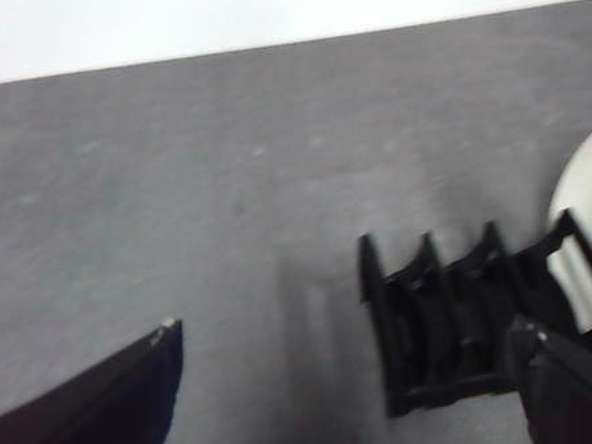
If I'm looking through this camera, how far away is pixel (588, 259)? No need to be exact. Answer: 46 cm.
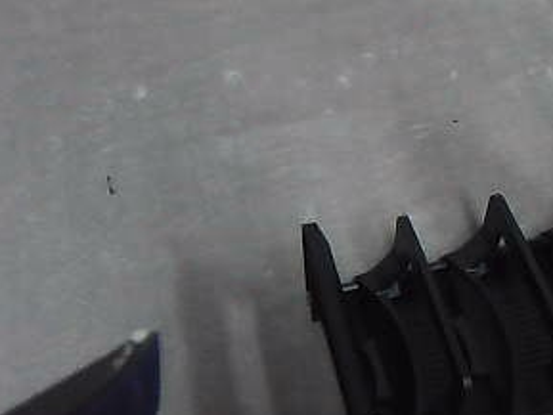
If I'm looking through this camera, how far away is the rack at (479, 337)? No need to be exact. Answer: 48 cm.
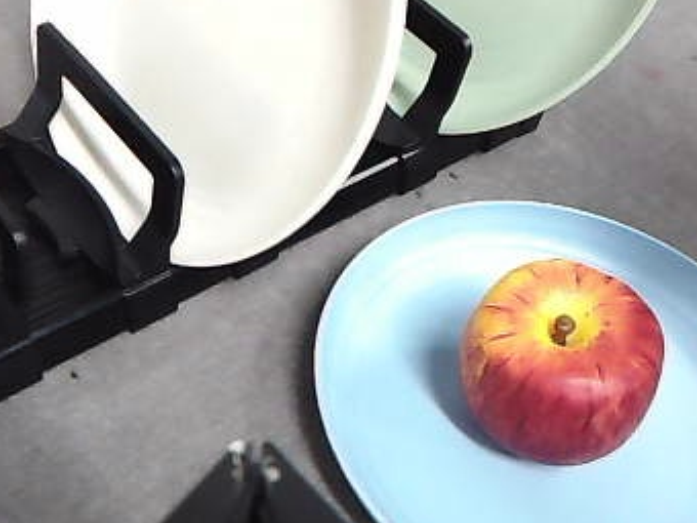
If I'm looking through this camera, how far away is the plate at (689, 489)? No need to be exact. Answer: 38 cm.
